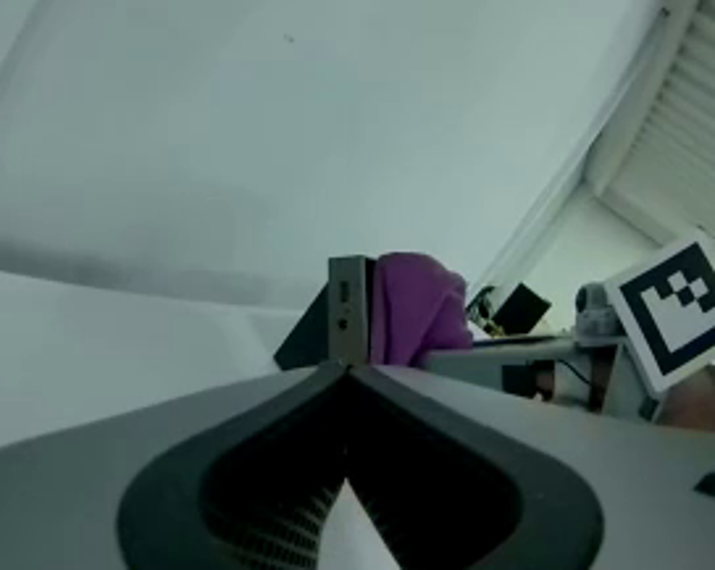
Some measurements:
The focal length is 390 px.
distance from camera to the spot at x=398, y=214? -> about 66.9cm
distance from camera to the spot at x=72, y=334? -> about 19.8cm
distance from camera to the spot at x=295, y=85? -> about 30.0cm
